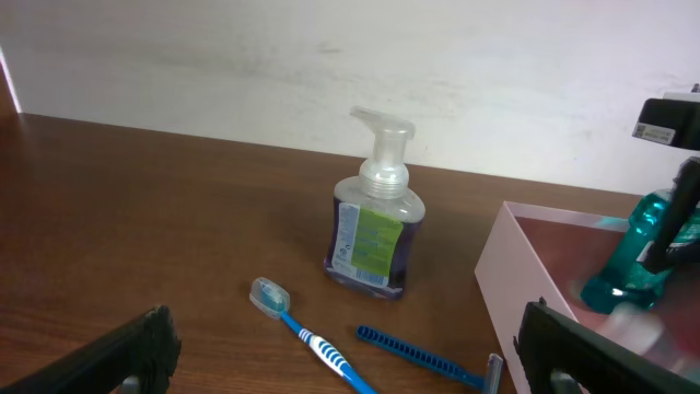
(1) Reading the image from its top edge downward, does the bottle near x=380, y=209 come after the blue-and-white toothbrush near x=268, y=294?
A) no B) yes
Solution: A
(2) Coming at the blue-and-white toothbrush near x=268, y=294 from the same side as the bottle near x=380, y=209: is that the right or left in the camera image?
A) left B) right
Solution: B
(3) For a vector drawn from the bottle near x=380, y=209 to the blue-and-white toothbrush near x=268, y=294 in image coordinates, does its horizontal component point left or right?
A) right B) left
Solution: B
